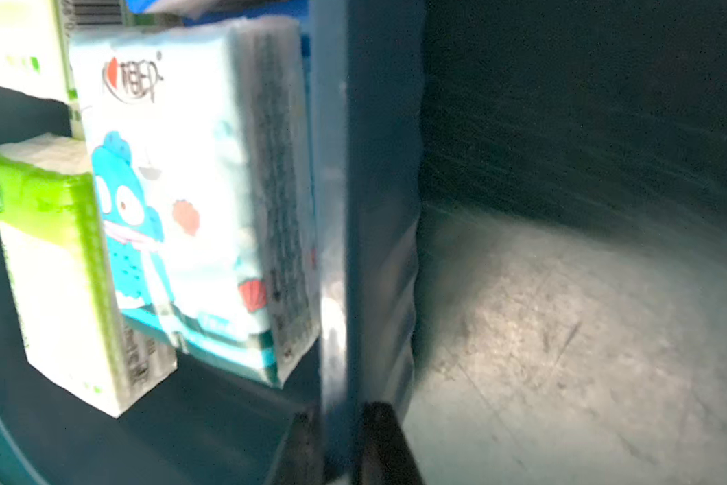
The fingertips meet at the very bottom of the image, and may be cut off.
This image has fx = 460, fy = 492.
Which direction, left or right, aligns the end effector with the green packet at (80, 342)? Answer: Left.
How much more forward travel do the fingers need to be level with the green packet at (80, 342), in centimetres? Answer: Approximately 4.0 cm.
